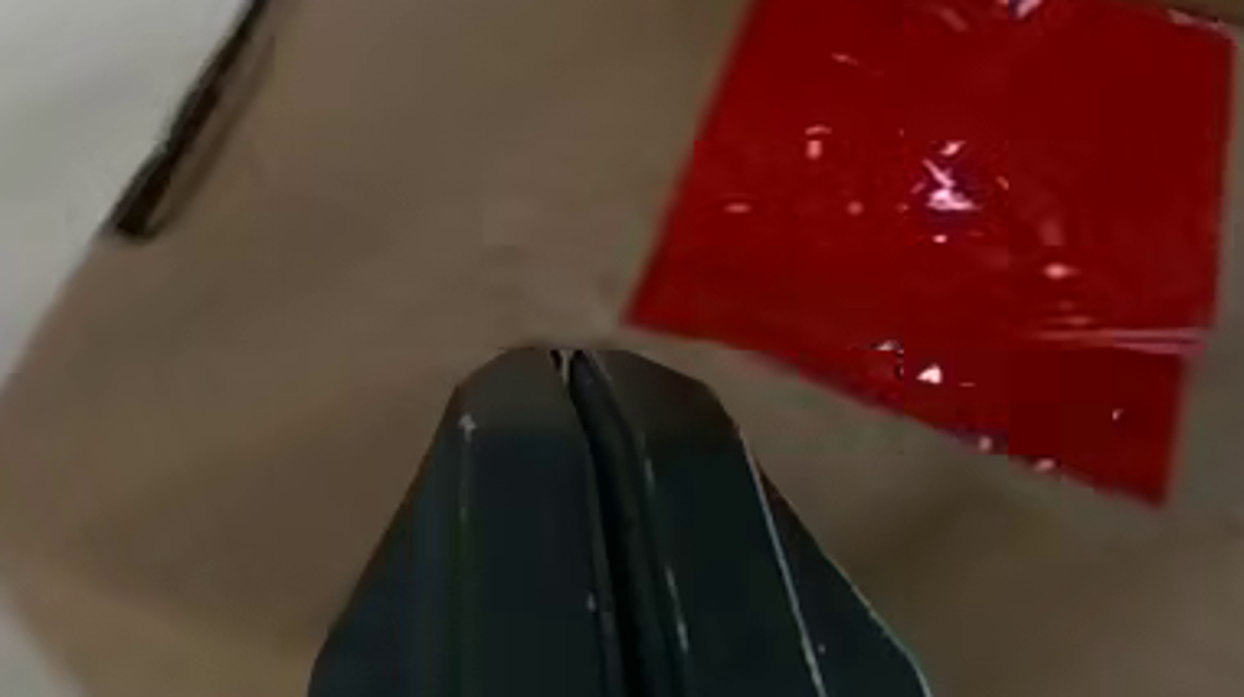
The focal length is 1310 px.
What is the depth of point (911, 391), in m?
0.103
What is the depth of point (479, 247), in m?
0.109
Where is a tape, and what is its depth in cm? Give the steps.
Location: (944, 184)
Edge pixels: (708, 108), (1218, 277)
Span in the image = sqrt((1218 - 708)**2 + (277 - 108)**2) = 537 px
Actual span ~ 4.4 cm
Depth = focal length * actual span / span in the image = 1310 * 4.4 / 537 = 10.7 cm
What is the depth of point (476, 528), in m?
0.067
